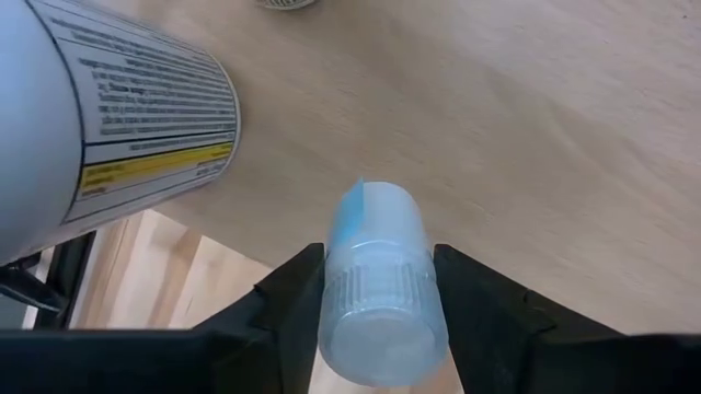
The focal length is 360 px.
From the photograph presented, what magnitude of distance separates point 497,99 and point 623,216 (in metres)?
0.078

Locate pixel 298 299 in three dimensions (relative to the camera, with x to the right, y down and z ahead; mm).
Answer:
(-11, 20, 71)

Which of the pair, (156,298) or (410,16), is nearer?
(410,16)

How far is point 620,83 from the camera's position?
0.144 m

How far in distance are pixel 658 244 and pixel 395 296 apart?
5.86 inches

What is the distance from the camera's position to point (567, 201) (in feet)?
0.517

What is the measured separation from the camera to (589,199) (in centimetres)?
15.6

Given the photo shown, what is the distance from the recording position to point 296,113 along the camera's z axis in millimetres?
158

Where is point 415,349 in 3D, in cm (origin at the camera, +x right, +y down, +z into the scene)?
(1.5, 3.6, 8.5)

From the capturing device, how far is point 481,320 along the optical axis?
0.075m

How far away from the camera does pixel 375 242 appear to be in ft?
0.317

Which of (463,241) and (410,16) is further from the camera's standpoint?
(463,241)

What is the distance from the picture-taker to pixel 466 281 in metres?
0.081

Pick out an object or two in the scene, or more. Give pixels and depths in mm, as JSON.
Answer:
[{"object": "small pale bottle", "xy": [378, 289], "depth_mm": 84}]

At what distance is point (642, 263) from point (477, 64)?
0.119 metres

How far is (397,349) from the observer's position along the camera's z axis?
0.280 ft

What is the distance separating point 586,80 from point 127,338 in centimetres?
17.4

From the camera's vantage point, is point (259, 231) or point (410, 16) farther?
point (259, 231)
